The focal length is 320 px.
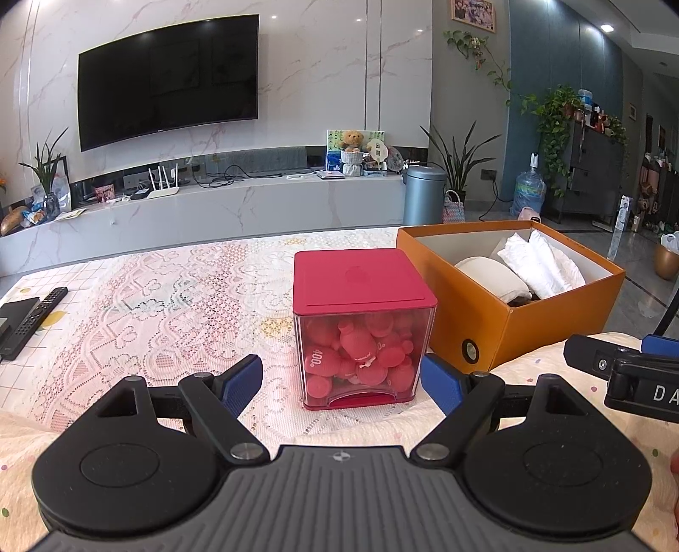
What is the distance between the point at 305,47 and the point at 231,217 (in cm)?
114.7

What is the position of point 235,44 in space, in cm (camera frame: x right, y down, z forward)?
(-58.6, -135.0, 133.8)

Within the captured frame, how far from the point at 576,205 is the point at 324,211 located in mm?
2309

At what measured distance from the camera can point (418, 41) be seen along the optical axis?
5.338 ft

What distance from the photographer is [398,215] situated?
1945mm

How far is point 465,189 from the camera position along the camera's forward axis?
2264 mm

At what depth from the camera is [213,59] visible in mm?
1352

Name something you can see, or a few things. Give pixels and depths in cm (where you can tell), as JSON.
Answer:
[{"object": "red lid", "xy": [360, 283], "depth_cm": 26.8}, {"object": "wall TV", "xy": [167, 81], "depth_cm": 134.3}, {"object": "remote control", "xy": [36, 319]}, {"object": "lace-covered table", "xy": [148, 306]}, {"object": "low marble TV bench", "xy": [203, 212], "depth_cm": 165.7}, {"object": "orange cardboard box", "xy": [547, 314], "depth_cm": 26.6}]

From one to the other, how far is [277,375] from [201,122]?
1.751 m

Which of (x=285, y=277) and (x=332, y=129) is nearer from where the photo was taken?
(x=285, y=277)

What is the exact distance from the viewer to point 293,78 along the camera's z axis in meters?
1.616

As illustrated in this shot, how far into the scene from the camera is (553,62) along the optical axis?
71.10 inches

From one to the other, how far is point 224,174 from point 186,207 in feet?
1.189

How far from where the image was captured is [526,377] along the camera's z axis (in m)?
0.227

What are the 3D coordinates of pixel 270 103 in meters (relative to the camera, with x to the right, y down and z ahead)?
(-0.418, -1.087, 1.665)

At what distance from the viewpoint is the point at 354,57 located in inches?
63.93

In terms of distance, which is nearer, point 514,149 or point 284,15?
point 284,15

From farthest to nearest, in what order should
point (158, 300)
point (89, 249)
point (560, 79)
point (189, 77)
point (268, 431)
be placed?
point (560, 79) > point (89, 249) > point (189, 77) > point (158, 300) > point (268, 431)
